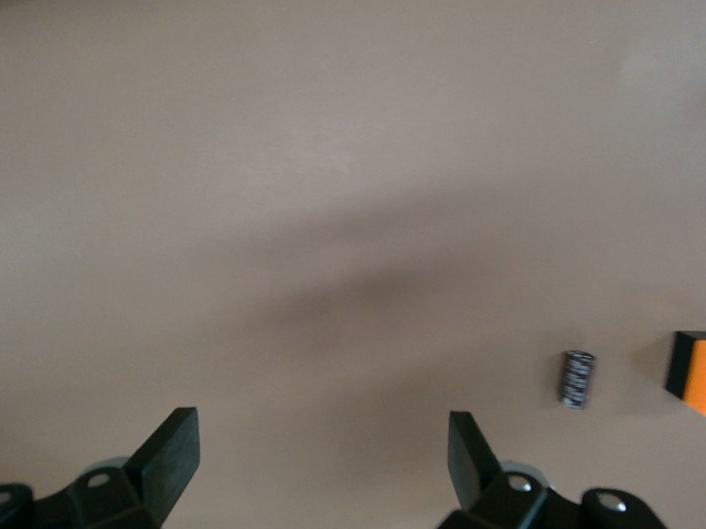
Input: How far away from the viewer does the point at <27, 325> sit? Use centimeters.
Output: Approx. 47.1 cm.
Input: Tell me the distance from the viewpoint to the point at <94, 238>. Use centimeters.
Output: Approx. 45.5 cm.
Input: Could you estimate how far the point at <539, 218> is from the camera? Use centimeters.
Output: Approx. 46.8 cm.
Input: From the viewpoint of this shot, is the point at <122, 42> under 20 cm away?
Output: No.
